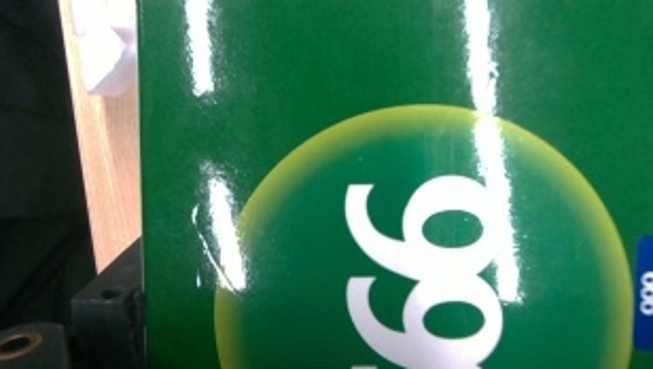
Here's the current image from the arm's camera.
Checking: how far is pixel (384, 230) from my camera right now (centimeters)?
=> 6.2 cm or so.
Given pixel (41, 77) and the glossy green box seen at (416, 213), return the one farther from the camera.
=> Pixel (41, 77), I'd say.
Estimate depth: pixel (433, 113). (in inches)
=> Roughly 2.4 in from the viewpoint.
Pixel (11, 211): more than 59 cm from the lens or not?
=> No
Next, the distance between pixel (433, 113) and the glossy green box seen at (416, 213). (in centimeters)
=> Around 1.4 cm, point to point.
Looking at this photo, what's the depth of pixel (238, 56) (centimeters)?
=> 6.6 cm, roughly.
